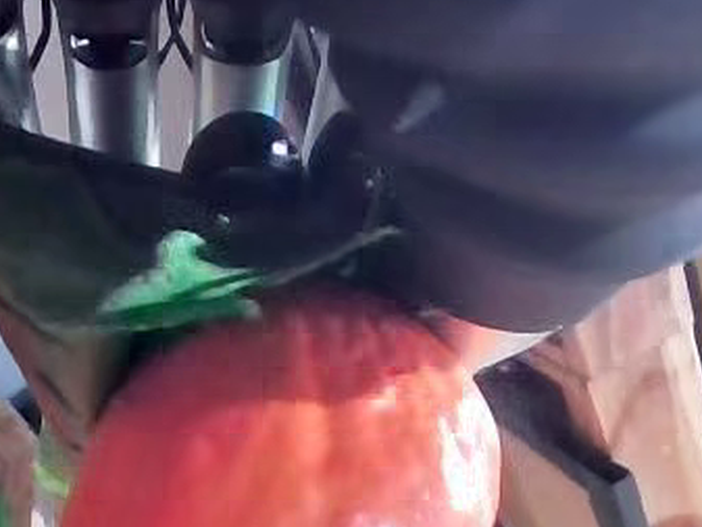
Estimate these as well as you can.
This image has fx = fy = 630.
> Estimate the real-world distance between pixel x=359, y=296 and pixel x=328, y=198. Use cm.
Around 1.7cm.
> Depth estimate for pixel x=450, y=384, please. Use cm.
Around 10.2cm.
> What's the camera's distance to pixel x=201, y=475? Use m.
Around 0.081m.
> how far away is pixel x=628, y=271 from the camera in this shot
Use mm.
Around 90mm.
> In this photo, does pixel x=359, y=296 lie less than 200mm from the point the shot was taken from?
Yes.
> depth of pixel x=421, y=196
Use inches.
Around 3.3in.
